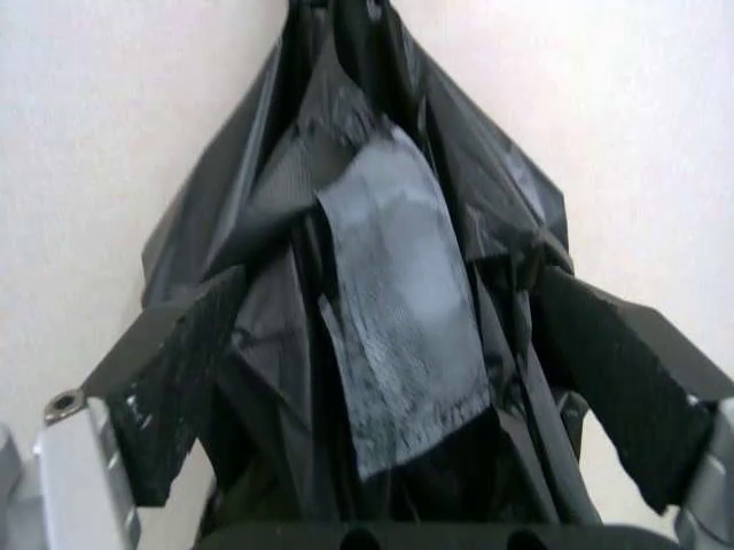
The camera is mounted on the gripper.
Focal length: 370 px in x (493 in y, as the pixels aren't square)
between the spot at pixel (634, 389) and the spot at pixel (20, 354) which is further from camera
the spot at pixel (20, 354)

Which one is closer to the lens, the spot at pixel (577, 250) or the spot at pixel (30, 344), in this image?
the spot at pixel (30, 344)

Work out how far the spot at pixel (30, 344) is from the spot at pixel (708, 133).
55.9 cm

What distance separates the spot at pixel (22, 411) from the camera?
20.8 cm

